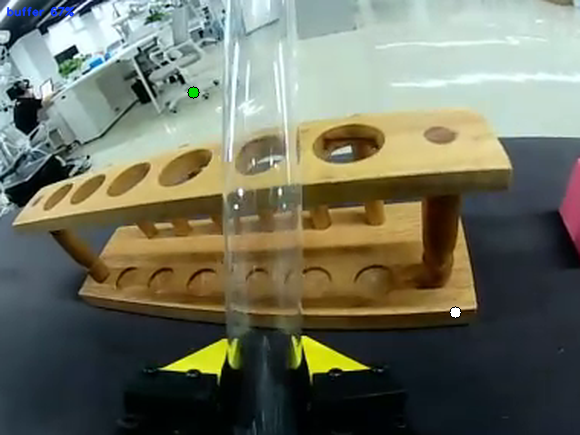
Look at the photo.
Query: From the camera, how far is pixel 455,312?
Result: It's roughly 4.8 in from the lens.
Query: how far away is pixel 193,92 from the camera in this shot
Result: It's 111.5 in away.
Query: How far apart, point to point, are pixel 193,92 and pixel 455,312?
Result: roughly 123.7 in
